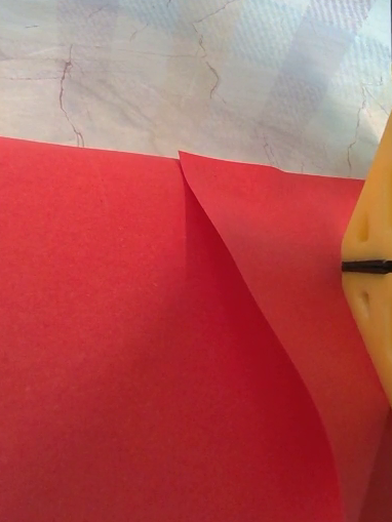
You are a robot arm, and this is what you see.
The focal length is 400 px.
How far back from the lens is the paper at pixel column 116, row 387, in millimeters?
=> 57mm
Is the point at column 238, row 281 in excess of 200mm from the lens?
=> Nope
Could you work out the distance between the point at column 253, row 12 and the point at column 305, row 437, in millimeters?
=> 232mm
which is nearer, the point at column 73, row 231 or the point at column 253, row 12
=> The point at column 73, row 231
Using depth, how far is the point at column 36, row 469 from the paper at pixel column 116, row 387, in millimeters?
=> 14mm
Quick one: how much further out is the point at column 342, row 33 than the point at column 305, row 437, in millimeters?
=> 194mm
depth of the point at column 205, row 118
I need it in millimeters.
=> 122mm
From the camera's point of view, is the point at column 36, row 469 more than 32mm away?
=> Yep
